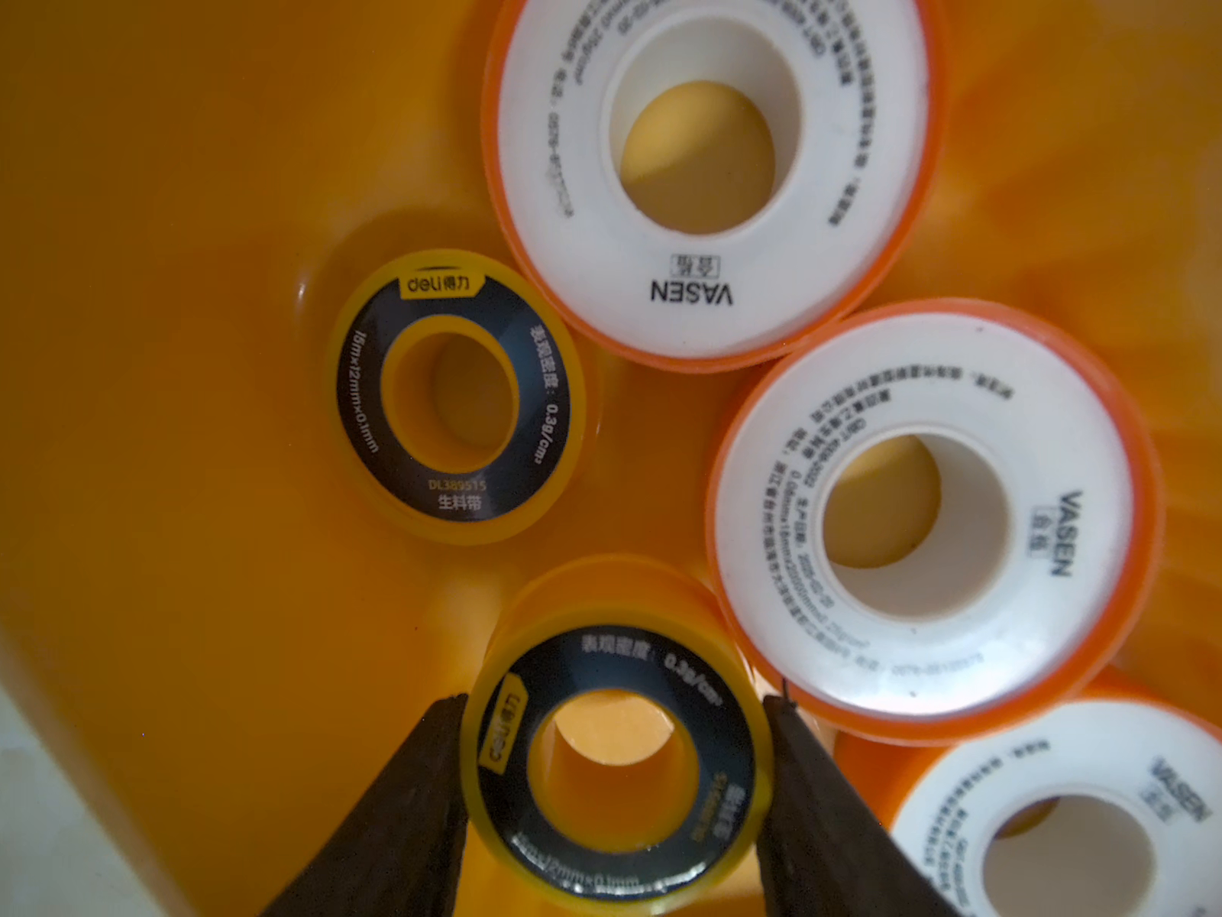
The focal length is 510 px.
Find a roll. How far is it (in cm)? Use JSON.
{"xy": [929, 647], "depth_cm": 8.8}
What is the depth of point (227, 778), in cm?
7.4
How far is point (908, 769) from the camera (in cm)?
9.6
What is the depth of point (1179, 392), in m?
0.082
